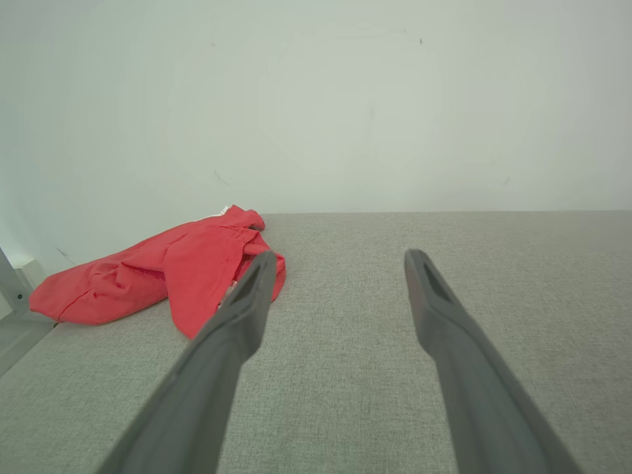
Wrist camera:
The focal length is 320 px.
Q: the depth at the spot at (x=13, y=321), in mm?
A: Roughly 799 mm.
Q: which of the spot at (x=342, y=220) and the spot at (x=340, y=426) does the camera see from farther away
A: It's the spot at (x=342, y=220).
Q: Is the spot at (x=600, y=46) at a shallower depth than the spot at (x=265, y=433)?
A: No
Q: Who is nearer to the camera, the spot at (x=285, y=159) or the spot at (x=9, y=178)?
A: Closer: the spot at (x=285, y=159)
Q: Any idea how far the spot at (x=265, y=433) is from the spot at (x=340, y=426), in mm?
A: About 49 mm apart.
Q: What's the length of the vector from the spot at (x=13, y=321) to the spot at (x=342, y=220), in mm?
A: Roughly 887 mm.
